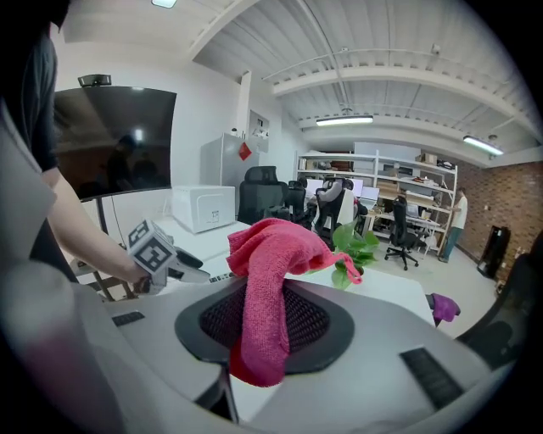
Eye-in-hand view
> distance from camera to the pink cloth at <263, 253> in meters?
The camera is 0.10 m from the pink cloth at <263, 253>.
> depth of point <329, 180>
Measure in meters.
About 1.46 m from the camera.
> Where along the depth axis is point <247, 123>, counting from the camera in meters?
It's roughly 1.60 m from the lens.
